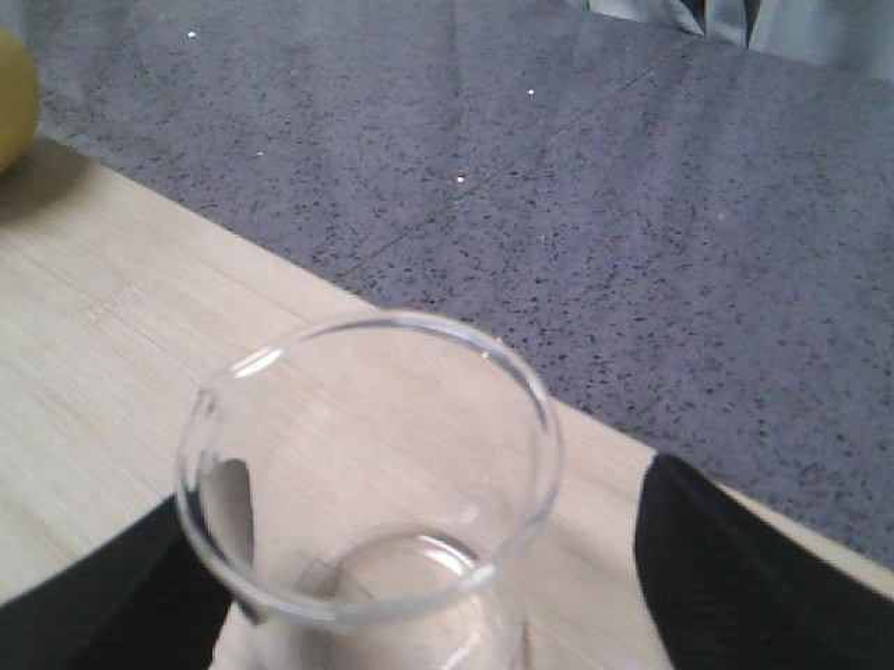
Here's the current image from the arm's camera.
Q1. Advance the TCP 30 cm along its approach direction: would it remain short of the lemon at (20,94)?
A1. nope

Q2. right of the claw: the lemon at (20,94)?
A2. nope

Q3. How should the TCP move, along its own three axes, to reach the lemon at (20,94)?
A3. 14.5 cm to the left, 6.1 cm up and 14.9 cm forward

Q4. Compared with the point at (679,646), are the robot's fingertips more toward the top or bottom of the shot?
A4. top

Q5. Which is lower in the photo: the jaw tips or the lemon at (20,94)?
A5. the jaw tips

